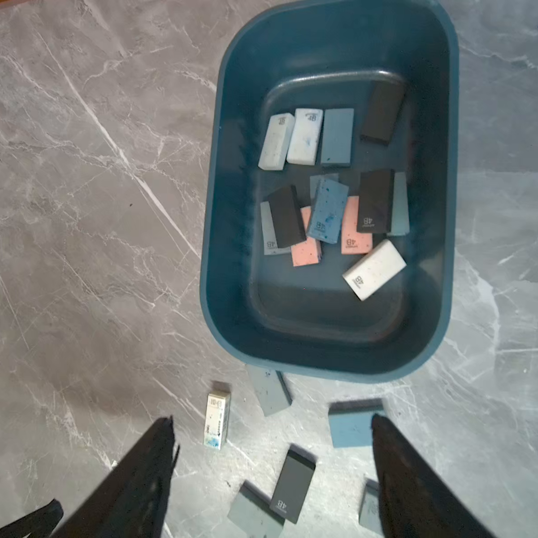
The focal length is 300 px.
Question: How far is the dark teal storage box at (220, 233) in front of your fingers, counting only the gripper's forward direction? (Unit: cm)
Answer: The dark teal storage box at (220, 233): 15.4 centimetres.

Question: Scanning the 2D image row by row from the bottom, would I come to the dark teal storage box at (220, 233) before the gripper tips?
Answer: No.

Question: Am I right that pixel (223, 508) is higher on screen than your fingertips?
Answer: No.

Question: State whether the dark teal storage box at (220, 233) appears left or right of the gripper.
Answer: The dark teal storage box at (220, 233)? left.

